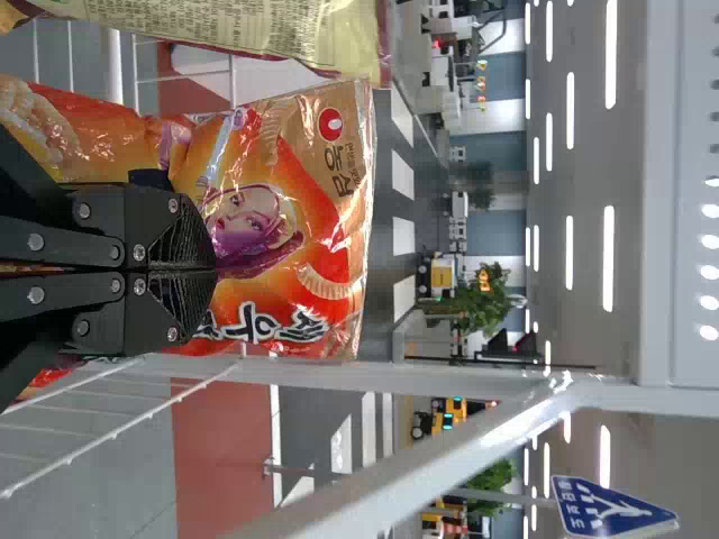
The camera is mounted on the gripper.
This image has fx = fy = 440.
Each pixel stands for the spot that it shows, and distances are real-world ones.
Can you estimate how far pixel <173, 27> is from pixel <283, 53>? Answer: I get 2.4 in.
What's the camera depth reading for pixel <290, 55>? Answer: 10.2 in or so.
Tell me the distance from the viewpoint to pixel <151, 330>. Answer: Depth: 5.4 in.
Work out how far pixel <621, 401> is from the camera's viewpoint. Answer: Maybe 9.2 in.
